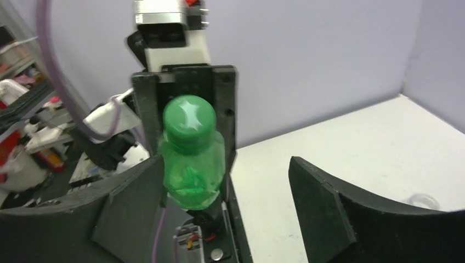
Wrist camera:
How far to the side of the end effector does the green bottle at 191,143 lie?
2.1 centimeters left
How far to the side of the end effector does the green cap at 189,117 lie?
2.1 centimeters left
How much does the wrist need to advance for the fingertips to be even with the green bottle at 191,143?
around 0.6 centimeters
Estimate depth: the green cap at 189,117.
around 14.1 centimeters
